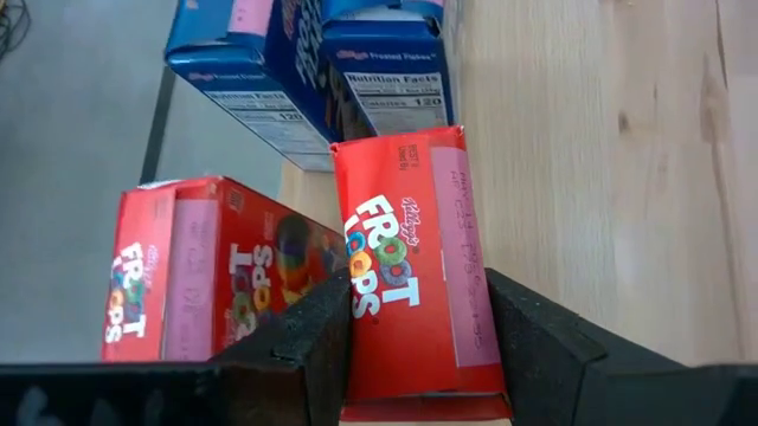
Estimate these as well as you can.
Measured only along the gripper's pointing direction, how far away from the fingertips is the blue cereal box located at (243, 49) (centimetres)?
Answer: For the fingertips to be even with the blue cereal box located at (243, 49), the arm must advance 4.3 centimetres.
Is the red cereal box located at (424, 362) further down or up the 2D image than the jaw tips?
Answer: The red cereal box located at (424, 362) is further down in the 2D image.
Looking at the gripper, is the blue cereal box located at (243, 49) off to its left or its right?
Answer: For alignment with the blue cereal box located at (243, 49), the direction of travel is left.
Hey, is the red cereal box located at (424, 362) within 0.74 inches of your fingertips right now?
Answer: nope
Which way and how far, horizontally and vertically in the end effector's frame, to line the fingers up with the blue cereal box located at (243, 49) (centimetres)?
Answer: In gripper coordinates, pointing the fingers straight at the blue cereal box located at (243, 49) calls for a shift of 5.7 centimetres left and 6.5 centimetres up.
